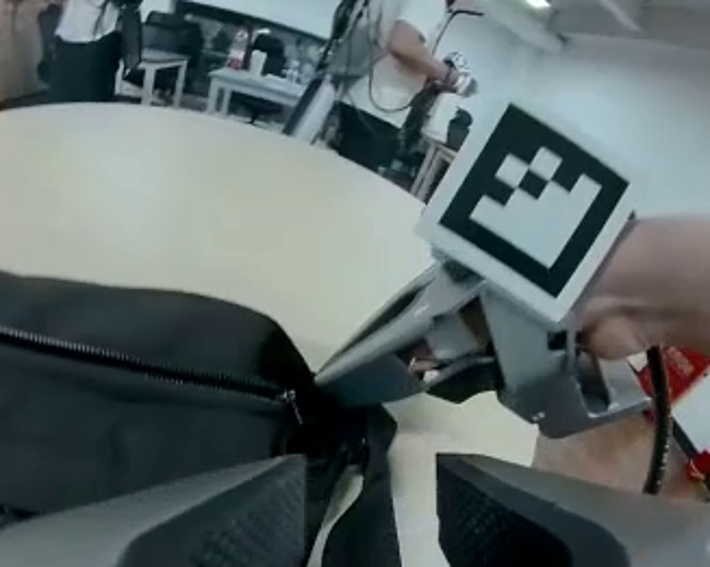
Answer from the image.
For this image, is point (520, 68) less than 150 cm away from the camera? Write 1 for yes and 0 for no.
0

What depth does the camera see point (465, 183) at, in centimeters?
11.9 cm

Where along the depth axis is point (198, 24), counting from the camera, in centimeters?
314.2 cm

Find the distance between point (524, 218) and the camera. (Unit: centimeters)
11.5 cm

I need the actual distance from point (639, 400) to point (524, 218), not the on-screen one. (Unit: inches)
5.1 in

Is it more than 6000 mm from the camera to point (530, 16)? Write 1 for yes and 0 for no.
0

